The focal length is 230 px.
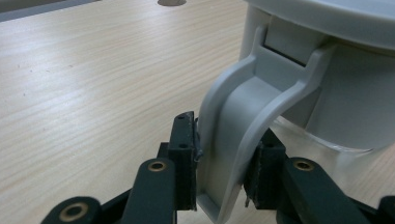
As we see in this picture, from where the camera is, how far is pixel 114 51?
26.1 cm

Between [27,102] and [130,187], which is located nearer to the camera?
[130,187]

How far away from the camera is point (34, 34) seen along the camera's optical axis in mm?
290

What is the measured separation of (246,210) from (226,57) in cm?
17.2

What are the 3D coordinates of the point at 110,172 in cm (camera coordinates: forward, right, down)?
(14.8, -5.7, 4.0)

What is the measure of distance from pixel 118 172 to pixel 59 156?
0.046 m

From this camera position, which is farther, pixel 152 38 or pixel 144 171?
pixel 152 38

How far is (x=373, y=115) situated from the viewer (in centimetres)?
7.2

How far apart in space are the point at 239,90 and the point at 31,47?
29.4cm

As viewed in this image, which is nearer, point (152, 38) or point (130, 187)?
point (130, 187)

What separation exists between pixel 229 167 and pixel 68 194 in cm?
11.1

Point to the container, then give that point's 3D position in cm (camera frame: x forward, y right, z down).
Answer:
[351, 87], at (5.8, 4.0, -0.6)

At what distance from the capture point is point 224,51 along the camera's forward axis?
26.3 centimetres

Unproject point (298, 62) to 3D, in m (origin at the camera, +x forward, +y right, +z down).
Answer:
(0.063, 0.028, -0.014)

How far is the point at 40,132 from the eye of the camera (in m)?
0.172

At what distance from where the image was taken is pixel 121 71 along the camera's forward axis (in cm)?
23.2

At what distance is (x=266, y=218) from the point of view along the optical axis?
127 millimetres

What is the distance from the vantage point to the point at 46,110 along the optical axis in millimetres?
189
